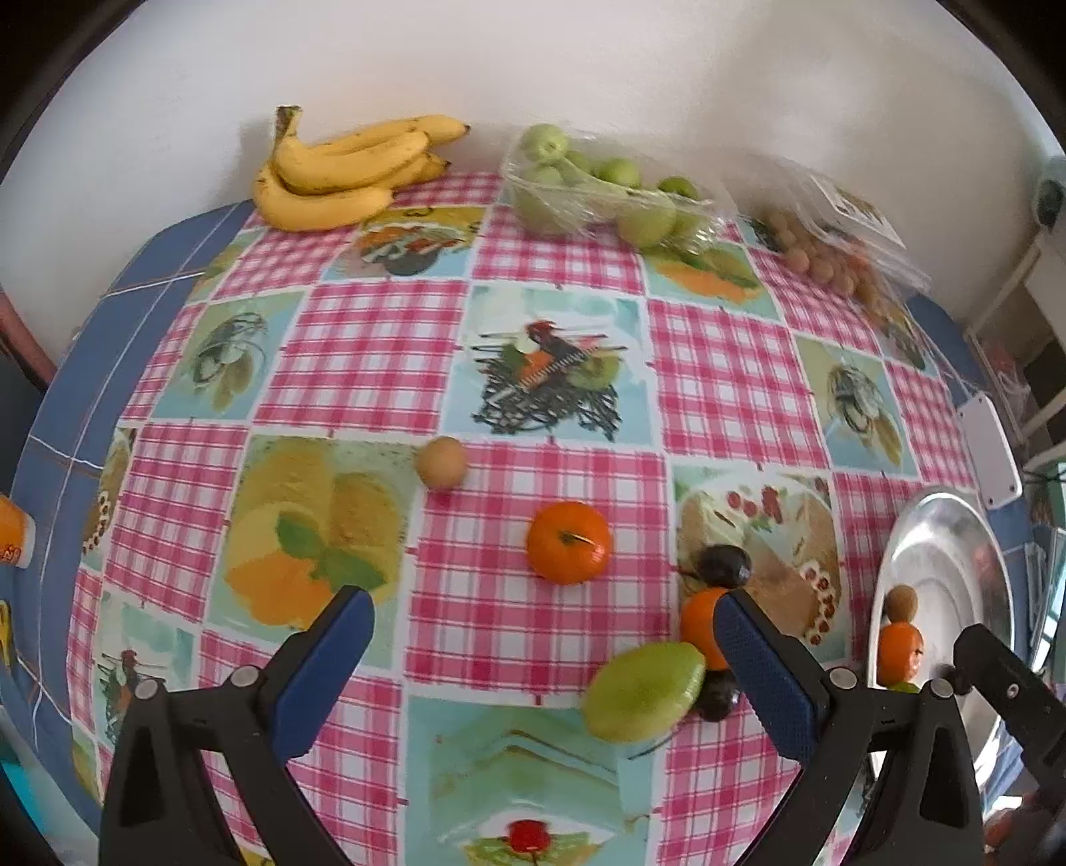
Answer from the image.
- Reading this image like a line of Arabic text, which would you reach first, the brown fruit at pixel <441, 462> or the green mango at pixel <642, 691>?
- the green mango
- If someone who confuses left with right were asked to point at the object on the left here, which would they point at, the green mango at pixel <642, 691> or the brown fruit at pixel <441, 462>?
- the green mango
